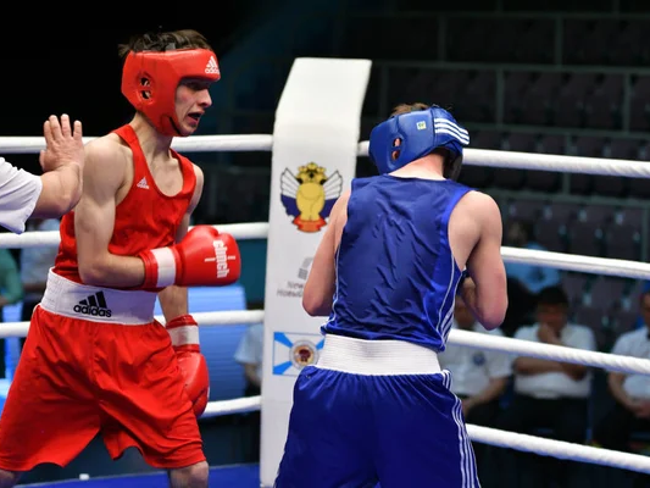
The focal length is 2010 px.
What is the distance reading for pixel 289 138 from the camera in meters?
5.89

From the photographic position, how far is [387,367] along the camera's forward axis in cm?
417

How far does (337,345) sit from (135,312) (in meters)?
0.76

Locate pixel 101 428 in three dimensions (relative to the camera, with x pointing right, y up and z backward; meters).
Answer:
(-0.55, -0.45, -4.93)

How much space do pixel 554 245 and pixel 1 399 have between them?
5016 millimetres

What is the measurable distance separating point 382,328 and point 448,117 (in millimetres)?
532

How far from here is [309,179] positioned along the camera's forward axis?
5.87 meters

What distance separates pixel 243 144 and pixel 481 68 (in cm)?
876

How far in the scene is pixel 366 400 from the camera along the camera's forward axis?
4.10 meters

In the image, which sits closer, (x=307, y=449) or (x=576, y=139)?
(x=307, y=449)

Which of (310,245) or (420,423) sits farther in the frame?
(310,245)

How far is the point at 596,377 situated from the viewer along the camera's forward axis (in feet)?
31.0

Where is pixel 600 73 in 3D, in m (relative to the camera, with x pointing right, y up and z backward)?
(1.90, 1.18, -13.85)

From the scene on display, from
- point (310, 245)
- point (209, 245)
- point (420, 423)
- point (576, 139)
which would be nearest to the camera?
point (420, 423)

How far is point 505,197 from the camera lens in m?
13.2

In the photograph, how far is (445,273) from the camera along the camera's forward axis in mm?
4198

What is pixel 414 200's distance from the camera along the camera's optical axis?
4259 millimetres

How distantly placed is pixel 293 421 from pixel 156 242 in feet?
2.62

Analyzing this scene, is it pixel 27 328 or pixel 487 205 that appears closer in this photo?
pixel 487 205

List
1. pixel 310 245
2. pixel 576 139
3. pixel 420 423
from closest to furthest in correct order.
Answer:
pixel 420 423
pixel 310 245
pixel 576 139

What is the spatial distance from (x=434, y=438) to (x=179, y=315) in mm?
1218

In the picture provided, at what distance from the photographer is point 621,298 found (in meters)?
11.6

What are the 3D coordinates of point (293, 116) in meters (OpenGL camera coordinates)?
(-0.09, 0.37, -5.90)
